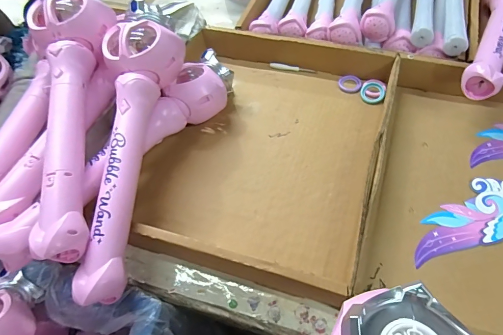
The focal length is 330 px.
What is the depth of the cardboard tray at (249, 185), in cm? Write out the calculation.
Edge pixels: (289, 39), (238, 277)
True size ≈ 35.2 cm
Size in pixels = √((289 − 238)² + (277 − 39)²) = 243 px
Depth = focal length × true size / size in pixels = 330 × 35.2 / 243 = 47.8 cm
